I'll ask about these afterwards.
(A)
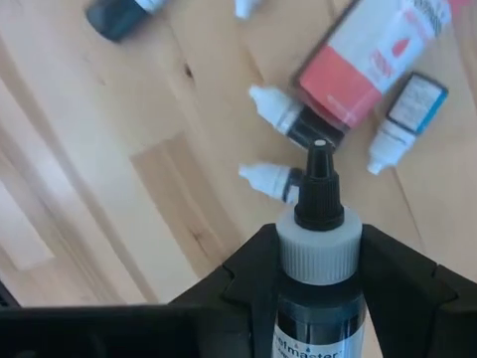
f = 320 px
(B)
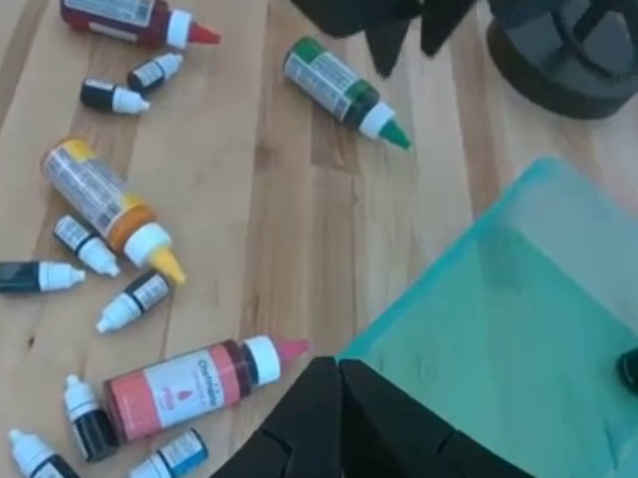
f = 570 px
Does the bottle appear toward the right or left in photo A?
right
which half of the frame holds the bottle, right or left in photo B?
left
